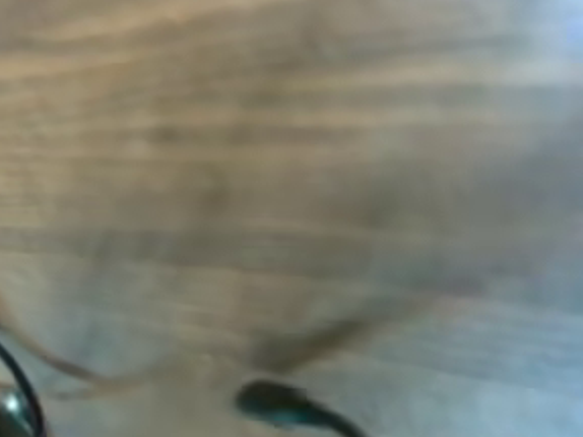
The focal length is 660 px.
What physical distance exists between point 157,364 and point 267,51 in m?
0.119

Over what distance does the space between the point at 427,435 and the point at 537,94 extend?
9.2 cm

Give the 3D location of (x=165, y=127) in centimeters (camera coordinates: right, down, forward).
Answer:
(-4.0, -2.9, 20.3)

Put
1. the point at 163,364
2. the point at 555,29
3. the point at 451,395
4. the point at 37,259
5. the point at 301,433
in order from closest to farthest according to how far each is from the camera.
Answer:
the point at 555,29 → the point at 451,395 → the point at 301,433 → the point at 163,364 → the point at 37,259

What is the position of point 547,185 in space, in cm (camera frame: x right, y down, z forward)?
(5.4, -0.7, 15.3)

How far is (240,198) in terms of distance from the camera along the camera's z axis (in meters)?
0.195

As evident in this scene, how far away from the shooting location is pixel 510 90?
0.498 ft

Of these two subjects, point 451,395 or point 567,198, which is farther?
point 451,395

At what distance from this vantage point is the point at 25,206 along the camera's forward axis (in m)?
0.251

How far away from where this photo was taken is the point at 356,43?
6.53 inches

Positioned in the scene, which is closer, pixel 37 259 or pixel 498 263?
pixel 498 263

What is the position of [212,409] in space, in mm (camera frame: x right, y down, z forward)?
(-28, 66, 225)

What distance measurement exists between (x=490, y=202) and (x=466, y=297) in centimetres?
2.5

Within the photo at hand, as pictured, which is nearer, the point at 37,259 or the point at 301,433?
the point at 301,433

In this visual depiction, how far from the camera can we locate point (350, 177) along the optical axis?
17.6 cm

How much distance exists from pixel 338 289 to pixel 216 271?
0.137ft

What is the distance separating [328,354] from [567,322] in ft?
0.209

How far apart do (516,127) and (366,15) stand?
0.043 meters

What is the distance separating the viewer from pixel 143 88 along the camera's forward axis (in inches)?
8.00

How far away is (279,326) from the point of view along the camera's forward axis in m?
0.201

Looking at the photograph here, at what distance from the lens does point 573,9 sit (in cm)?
14.2

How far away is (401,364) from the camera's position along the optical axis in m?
0.183

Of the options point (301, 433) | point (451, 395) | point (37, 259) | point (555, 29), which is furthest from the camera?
point (37, 259)
